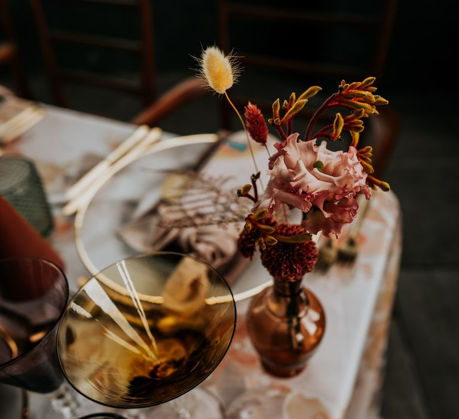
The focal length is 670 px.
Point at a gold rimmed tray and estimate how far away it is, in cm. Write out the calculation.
Pixel: (128, 195)
Opposite edges: (76, 215), (265, 159)
Size in the image = √((265 - 76)² + (215 - 159)²) = 197 px
Physical size ≈ 28.2 cm
Distance from the camera = focal length · physical size / size in the image = 670 · 28.2 / 197 = 95.9 cm
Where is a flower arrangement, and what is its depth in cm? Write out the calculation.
Pixel: (300, 169)
Opposite edges: (293, 93), (308, 271)
Size in the image = √((308 - 293)² + (271 - 93)²) = 179 px
Physical size ≈ 15.6 cm
Distance from the camera = focal length · physical size / size in the image = 670 · 15.6 / 179 = 58.4 cm
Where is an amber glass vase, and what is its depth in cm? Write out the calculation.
Pixel: (285, 327)
Opposite edges: (284, 376), (287, 281)
Size in the image = √((287 - 284)² + (376 - 281)²) = 95 px
Physical size ≈ 10.2 cm
Distance from the camera = focal length · physical size / size in the image = 670 · 10.2 / 95 = 71.9 cm
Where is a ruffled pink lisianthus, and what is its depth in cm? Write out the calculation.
Pixel: (315, 184)
Opposite edges: (270, 163), (368, 198)
Size in the image = √((368 - 270)² + (198 - 163)²) = 104 px
Physical size ≈ 9.0 cm
Distance from the camera = focal length · physical size / size in the image = 670 · 9.0 / 104 = 58.0 cm
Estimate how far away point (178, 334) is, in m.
0.72
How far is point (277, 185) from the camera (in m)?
0.58
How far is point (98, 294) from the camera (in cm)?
70.1
